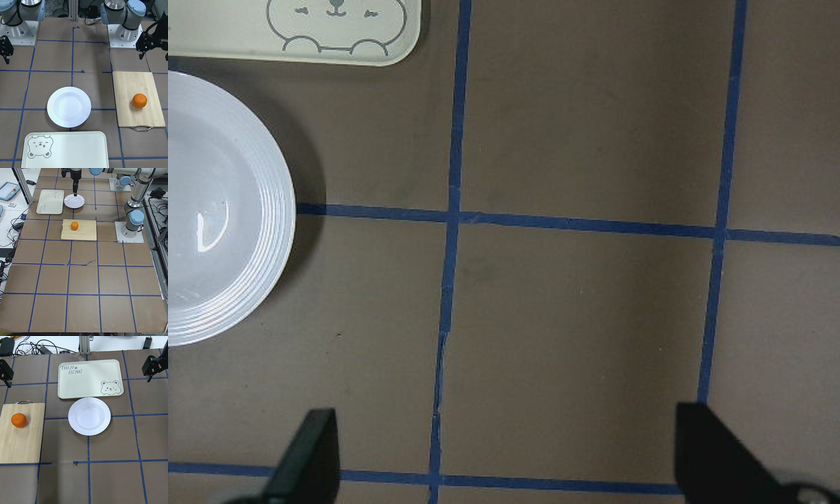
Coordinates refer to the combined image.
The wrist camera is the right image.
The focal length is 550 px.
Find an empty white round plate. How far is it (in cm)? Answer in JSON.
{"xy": [174, 223], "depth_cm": 47.0}
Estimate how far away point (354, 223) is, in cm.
48.1
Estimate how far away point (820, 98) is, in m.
0.485
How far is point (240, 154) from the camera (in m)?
0.456
